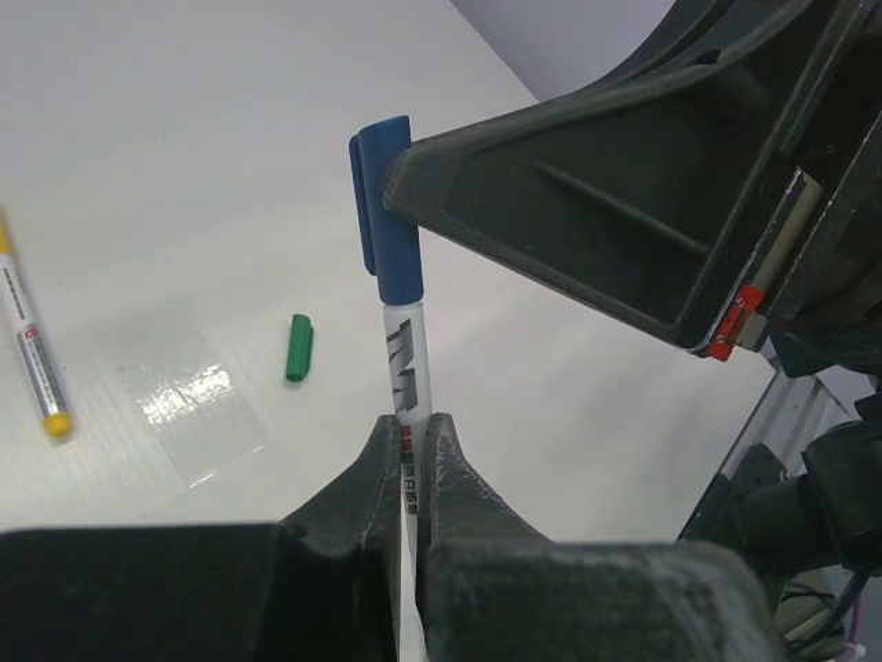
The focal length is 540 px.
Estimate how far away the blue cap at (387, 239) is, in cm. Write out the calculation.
Physical size ≈ 4.0 cm
Edges: (378, 124), (393, 304)
Size in the image = sqrt((393 - 378)^2 + (304 - 124)^2) = 181 px
Distance = focal length * physical size / size in the image = 540 * 4.0 / 181 = 11.9 cm
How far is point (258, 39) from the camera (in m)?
0.468
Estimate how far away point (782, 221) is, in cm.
12.6
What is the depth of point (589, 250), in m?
0.132
